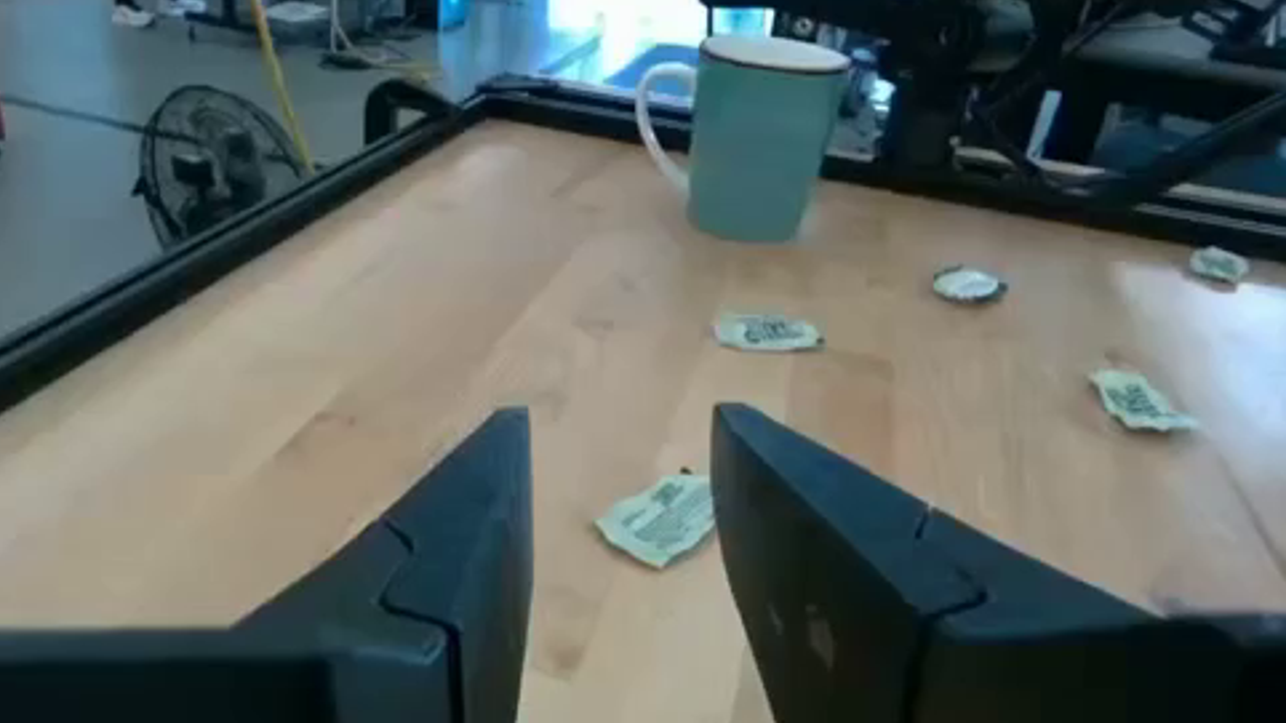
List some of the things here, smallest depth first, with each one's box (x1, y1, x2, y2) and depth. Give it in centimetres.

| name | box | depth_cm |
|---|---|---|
| green mug | [635, 35, 851, 243] | 52.3 |
| black floor fan | [133, 85, 307, 248] | 173.3 |

